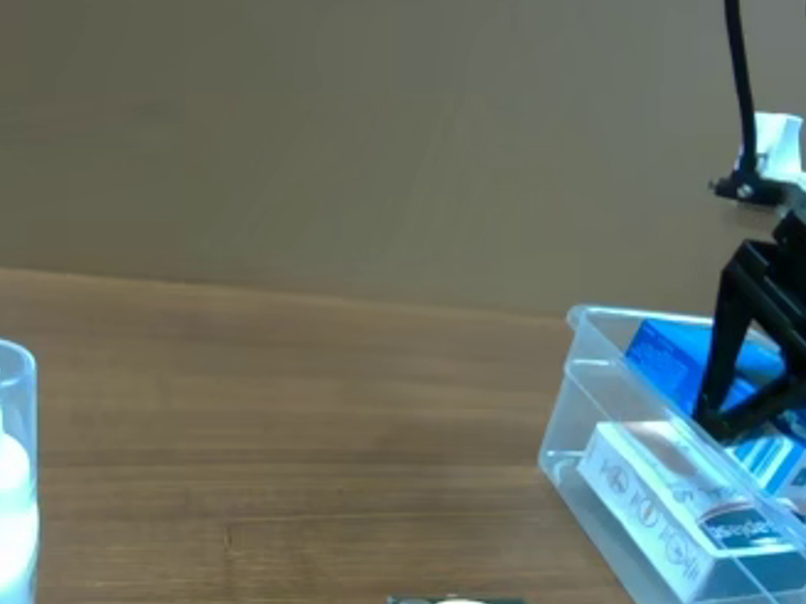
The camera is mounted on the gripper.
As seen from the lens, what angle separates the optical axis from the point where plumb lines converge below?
roughly 68°

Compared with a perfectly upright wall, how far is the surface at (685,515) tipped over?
roughly 1°

